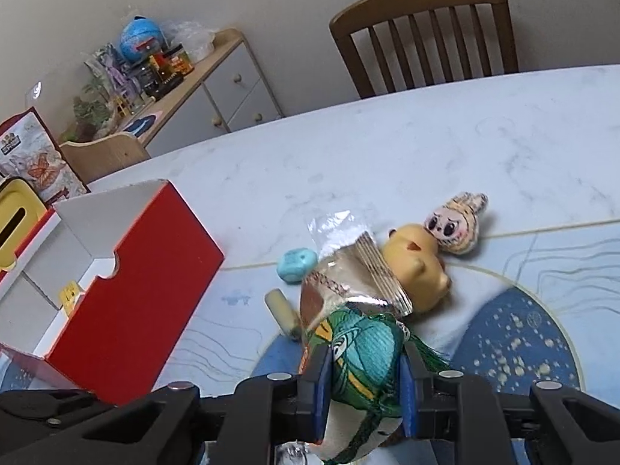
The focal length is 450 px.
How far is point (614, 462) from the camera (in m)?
0.056
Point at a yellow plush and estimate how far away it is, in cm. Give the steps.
Location: (410, 251)
Endpoints: (398, 229), (439, 301)
Size in pixels = sqrt((439 - 398)^2 + (301 - 229)^2) = 83 px
Physical size ≈ 6.2 cm
Distance = focal length * physical size / size in pixels = 450 * 6.2 / 83 = 33.6 cm
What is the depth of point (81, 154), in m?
0.798
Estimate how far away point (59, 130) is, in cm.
81.6
